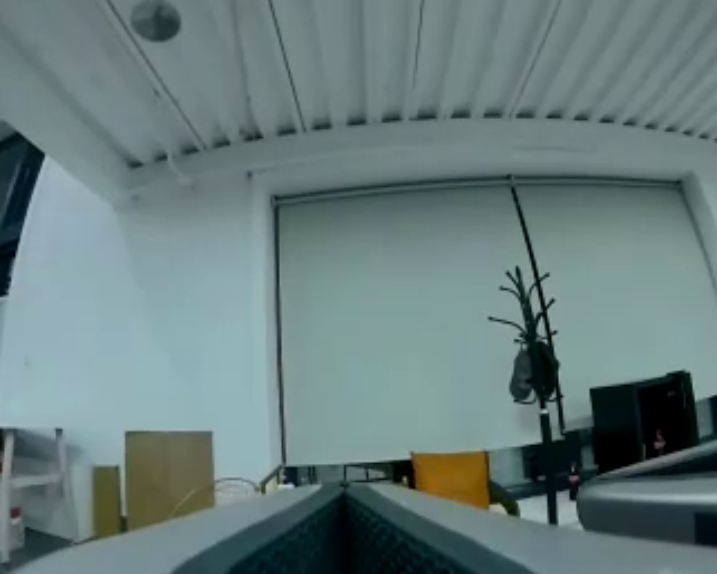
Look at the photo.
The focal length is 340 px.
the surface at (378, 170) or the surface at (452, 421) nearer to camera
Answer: the surface at (452, 421)
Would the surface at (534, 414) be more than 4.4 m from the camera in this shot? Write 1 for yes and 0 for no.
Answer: 0
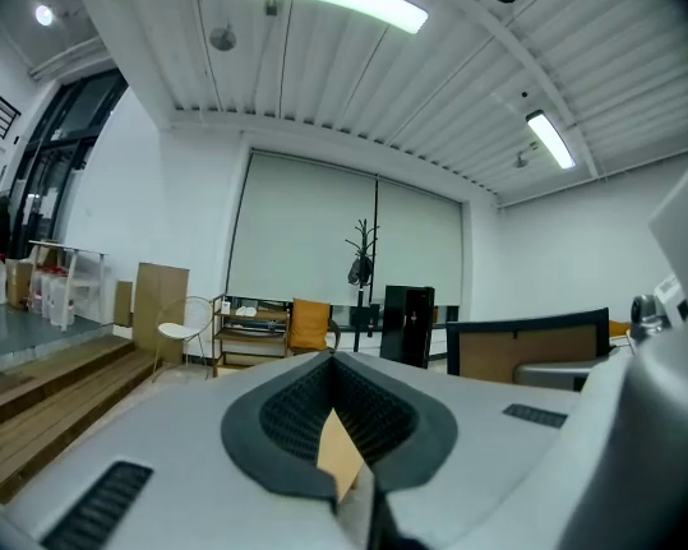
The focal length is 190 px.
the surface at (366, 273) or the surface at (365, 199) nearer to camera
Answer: the surface at (366, 273)
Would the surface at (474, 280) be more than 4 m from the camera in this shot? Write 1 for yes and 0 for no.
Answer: 0
